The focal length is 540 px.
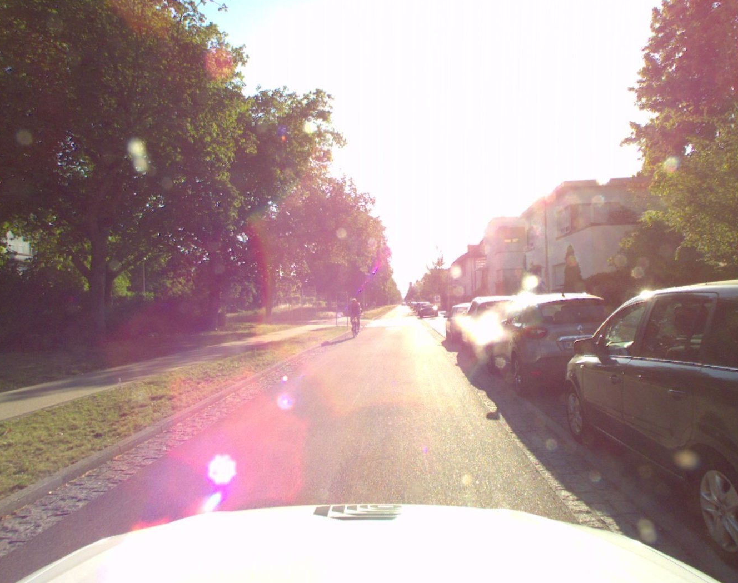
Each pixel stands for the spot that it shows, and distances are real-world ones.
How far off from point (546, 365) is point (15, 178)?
40.8 ft

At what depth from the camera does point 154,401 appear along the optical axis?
27.3 ft

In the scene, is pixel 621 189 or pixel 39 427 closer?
pixel 39 427

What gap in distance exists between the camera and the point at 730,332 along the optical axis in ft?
10.4

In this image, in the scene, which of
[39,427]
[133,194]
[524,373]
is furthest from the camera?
[133,194]

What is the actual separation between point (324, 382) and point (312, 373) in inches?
49.8

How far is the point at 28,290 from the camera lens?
47.6 feet

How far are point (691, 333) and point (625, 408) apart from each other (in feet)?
3.42

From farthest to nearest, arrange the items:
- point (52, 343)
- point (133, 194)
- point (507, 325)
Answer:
point (133, 194) > point (52, 343) > point (507, 325)

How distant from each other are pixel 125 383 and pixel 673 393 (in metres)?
8.84

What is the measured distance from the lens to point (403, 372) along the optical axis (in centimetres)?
1130

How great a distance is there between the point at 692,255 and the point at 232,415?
41.7 feet

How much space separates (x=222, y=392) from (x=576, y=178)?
2586cm

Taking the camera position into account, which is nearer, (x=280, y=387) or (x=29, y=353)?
(x=280, y=387)

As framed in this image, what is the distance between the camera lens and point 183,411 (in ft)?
24.8

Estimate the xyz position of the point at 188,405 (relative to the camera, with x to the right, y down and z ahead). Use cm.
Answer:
(-270, 167, 790)

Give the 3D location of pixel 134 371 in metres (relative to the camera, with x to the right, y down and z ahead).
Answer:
(-5.01, 1.69, 11.25)

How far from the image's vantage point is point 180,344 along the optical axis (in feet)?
57.4

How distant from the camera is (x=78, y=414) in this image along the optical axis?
7225 mm

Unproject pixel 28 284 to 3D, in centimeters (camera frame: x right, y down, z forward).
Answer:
(-934, -18, 1439)

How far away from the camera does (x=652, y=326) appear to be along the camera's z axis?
4.20 meters

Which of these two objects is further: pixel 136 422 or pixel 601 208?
pixel 601 208

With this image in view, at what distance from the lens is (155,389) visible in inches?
362
